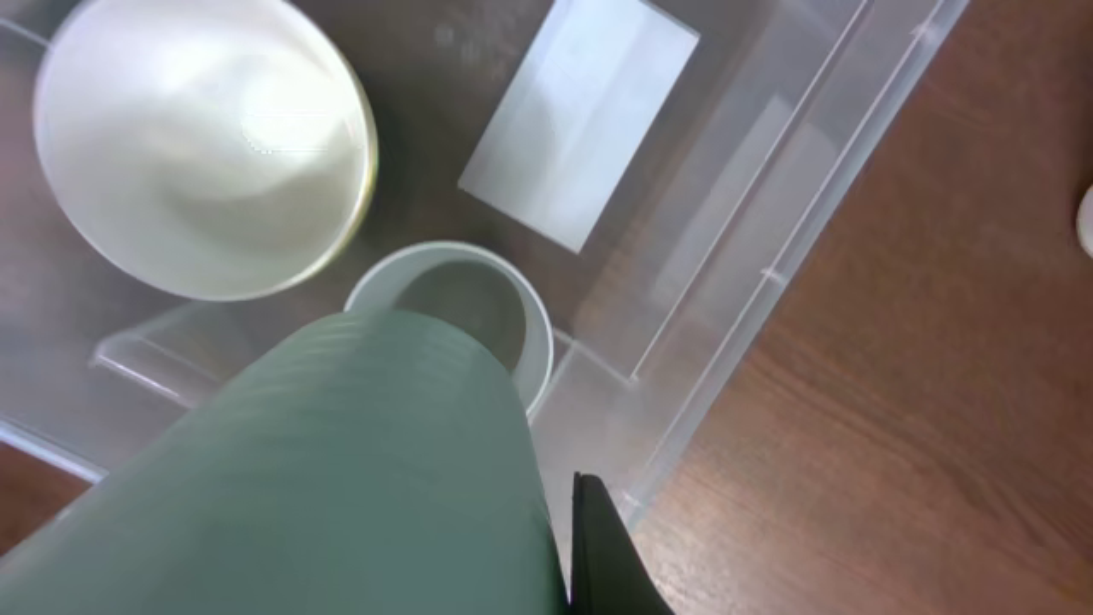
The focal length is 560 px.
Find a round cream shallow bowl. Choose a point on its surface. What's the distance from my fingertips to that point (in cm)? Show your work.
Where the fingertips would meet: at (540, 509), depth ≈ 9.5 cm
Round cream shallow bowl: at (207, 127), depth ≈ 24.9 cm
Forward = object depth - fingertip depth = 24.9 - 9.5 = 15.4 cm
Right of the fingertips ≈ -15.1 cm
Down from the fingertips ≈ -11.6 cm
Distance = √(forward² + right² + down²) = √(15.4² + (-15.1)² + (-11.6)²) = 24.5 cm
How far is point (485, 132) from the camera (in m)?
0.28
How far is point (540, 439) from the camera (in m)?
0.31
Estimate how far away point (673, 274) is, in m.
0.30
